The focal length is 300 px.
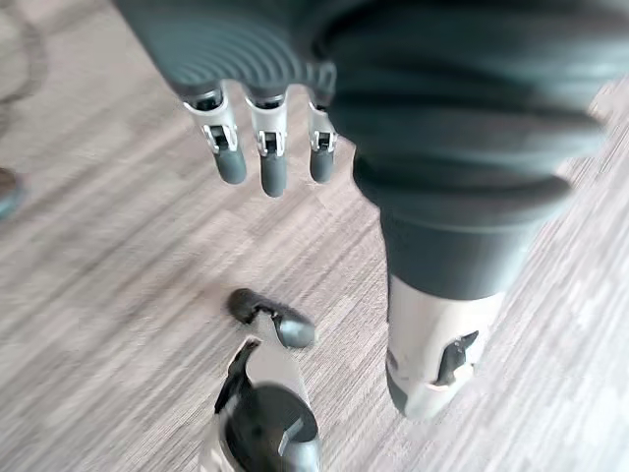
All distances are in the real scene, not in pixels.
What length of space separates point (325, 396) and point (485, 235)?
693 millimetres

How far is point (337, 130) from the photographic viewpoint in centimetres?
6.4

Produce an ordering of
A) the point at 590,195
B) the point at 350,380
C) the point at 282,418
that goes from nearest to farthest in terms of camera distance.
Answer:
the point at 282,418
the point at 350,380
the point at 590,195

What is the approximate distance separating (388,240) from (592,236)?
140.5 centimetres

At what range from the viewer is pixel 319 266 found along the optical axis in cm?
66.3

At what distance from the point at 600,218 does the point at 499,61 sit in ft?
4.858

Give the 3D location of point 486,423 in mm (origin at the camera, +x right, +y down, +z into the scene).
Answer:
(483, 529, 882)

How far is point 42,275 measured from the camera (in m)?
0.496

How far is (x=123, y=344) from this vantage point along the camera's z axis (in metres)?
0.530

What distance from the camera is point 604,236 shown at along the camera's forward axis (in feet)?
3.712

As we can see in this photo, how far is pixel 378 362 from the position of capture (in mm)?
722

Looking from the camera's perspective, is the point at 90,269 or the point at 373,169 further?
the point at 90,269

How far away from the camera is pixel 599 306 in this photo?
3.707ft

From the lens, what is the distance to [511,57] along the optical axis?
44 millimetres

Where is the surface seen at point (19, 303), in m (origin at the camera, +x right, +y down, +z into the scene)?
(-0.496, 0.096, 0.483)

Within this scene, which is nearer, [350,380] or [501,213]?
[501,213]

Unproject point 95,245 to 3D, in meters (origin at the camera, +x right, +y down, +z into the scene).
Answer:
(-0.397, 0.002, 0.523)

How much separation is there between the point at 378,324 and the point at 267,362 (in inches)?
15.53

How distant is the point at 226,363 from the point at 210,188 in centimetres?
34.8

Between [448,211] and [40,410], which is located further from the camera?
[40,410]

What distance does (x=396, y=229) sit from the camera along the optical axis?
7.4cm

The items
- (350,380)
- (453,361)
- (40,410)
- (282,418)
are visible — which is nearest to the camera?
(453,361)

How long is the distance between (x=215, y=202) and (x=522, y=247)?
0.585 metres
